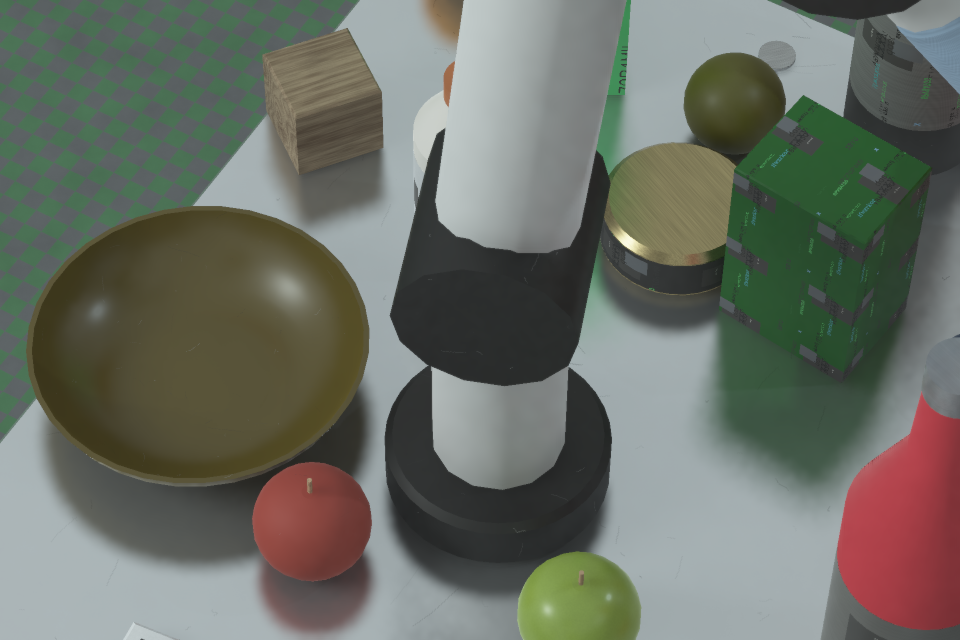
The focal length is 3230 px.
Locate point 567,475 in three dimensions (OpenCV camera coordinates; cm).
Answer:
(4.4, 7.9, 164.0)

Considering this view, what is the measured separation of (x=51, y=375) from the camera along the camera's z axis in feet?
5.54

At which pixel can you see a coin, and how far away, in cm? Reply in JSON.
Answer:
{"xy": [777, 55], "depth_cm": 185.2}

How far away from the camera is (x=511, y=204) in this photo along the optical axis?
1.45 meters

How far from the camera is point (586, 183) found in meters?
1.47

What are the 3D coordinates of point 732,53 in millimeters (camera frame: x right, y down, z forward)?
(140, -147, 1788)

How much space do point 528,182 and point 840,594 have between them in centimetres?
24.0

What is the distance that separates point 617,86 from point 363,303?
0.747 ft

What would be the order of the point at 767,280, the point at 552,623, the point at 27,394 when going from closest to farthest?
the point at 552,623 → the point at 767,280 → the point at 27,394

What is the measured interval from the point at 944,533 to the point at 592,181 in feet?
0.81

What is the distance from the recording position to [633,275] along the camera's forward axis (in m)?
1.75

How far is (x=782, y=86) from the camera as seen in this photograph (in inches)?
70.43

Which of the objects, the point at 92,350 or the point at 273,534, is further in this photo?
the point at 92,350

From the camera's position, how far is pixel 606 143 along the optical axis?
1.81 m

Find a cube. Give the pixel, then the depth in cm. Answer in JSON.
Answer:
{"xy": [323, 101], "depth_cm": 176.5}

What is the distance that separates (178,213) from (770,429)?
0.34 meters

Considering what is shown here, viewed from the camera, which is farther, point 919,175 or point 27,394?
point 27,394

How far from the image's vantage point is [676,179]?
1.75 metres

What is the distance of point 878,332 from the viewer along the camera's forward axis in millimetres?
1726
